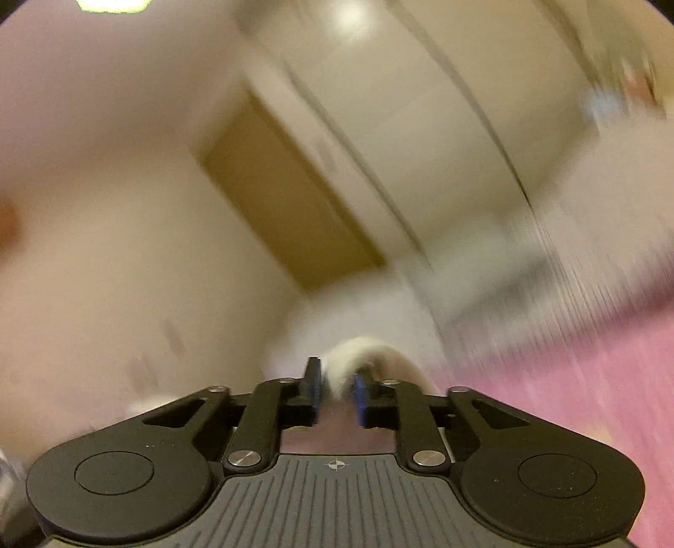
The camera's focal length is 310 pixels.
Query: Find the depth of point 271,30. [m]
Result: 1.54
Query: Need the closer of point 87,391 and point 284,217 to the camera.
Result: point 87,391
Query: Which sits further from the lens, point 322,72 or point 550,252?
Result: point 322,72
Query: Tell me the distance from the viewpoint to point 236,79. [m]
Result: 1.83
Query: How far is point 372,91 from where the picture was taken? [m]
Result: 1.66
